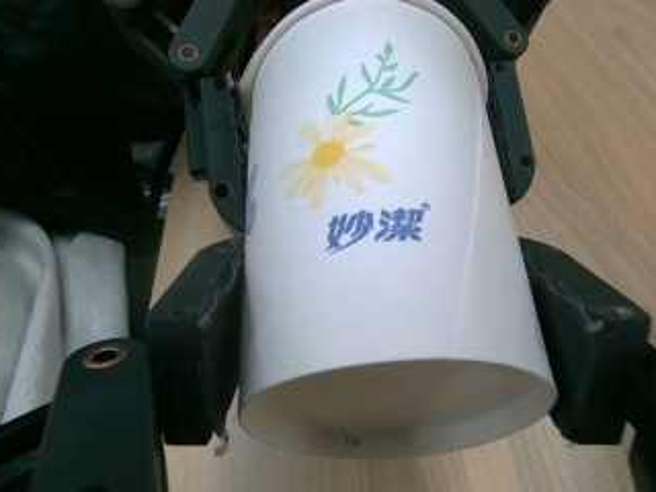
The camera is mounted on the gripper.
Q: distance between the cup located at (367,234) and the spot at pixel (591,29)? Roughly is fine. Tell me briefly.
~14 in
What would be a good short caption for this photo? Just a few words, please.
Paper cup between black gripper fingers
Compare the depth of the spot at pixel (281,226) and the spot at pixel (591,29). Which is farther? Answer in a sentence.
The spot at pixel (591,29) is the more distant one.
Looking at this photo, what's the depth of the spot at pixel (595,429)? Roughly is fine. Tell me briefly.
3 in, roughly.
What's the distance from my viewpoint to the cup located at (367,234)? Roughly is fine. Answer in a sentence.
It's 3 in away.
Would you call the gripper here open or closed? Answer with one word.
Open
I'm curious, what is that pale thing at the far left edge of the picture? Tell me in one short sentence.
It looks like a piece of white or light grey fabric with soft folds.
